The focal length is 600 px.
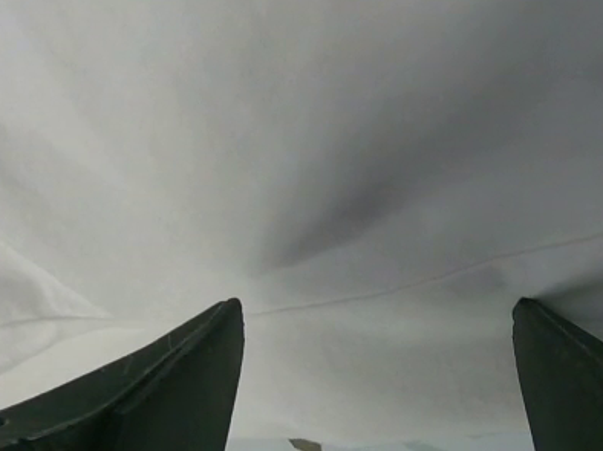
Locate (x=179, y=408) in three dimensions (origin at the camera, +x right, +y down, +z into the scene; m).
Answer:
(-0.020, 0.031, 0.105)

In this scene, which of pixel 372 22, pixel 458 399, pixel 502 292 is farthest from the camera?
pixel 458 399

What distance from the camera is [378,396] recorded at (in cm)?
18.3

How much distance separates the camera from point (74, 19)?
0.150m

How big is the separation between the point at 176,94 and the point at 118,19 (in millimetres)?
20

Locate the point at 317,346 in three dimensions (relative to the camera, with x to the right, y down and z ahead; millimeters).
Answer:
(5, 36, 181)

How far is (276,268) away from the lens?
170 mm

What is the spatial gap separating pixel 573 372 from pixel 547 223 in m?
0.038

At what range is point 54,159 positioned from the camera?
179 mm

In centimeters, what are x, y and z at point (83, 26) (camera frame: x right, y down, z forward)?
(-5.1, -4.7, 15.0)

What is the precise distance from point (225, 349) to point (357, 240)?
0.139 feet

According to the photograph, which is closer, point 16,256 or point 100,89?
point 100,89

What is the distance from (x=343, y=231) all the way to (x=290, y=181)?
1.8cm

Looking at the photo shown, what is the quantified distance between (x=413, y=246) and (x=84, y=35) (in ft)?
0.306

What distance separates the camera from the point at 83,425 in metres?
0.077

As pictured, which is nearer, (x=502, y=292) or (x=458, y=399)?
(x=502, y=292)

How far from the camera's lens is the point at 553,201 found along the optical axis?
0.123 metres

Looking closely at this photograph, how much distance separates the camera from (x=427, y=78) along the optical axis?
4.69 inches

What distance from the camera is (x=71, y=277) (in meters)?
0.205

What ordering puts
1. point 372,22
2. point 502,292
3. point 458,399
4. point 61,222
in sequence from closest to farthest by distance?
point 372,22, point 502,292, point 458,399, point 61,222

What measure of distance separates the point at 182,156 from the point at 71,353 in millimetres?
117

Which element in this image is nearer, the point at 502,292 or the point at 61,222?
the point at 502,292

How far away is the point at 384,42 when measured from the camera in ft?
0.388
